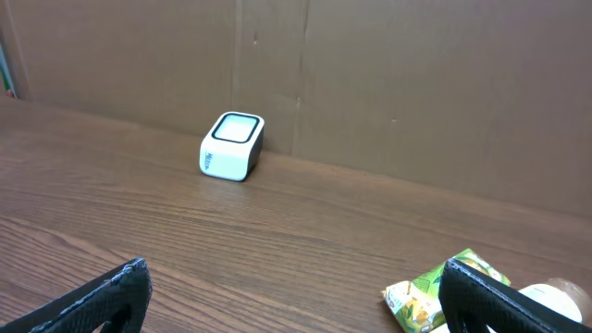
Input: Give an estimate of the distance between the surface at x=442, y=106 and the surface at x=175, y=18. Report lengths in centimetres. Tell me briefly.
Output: Straight line: 55.4 cm.
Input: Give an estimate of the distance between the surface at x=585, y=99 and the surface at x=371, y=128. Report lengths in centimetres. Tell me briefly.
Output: Straight line: 33.2 cm.
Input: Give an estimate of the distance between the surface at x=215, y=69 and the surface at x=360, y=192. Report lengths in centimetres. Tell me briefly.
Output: Straight line: 39.2 cm.
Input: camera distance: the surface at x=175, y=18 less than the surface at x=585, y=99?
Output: No
